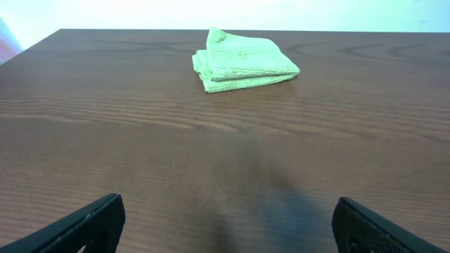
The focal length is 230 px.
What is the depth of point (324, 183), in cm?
24.9
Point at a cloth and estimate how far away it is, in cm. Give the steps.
Pixel: (241, 62)
Endpoints: (193, 63), (280, 50)
Size in pixels = √((280 - 193)² + (63 - 50)²) = 88 px
True size ≈ 15.3 cm
Distance from the camera = focal length × true size / size in pixels = 230 × 15.3 / 88 = 40.0 cm
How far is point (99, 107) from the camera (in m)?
0.360
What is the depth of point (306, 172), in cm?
26.1
